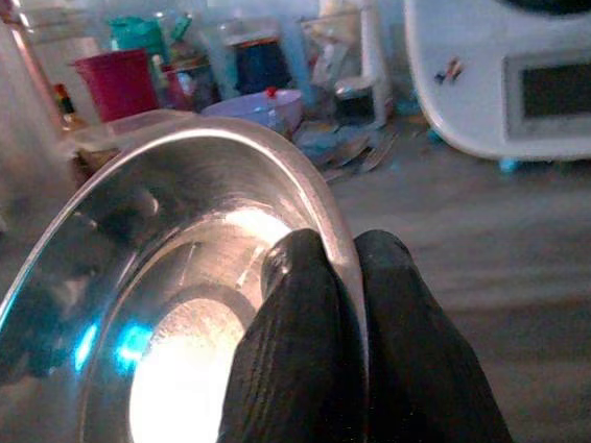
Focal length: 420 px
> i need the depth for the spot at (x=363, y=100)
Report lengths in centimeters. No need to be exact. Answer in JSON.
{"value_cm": 55}
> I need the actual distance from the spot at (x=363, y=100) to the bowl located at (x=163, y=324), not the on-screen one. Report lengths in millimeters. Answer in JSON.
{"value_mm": 456}
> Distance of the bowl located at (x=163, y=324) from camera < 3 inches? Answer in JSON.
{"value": false}
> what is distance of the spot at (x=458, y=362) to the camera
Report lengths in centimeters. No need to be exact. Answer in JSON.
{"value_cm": 6}
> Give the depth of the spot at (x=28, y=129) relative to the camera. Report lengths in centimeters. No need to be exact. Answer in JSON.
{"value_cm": 40}
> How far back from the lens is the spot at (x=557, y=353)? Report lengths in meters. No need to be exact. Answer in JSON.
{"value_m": 0.17}
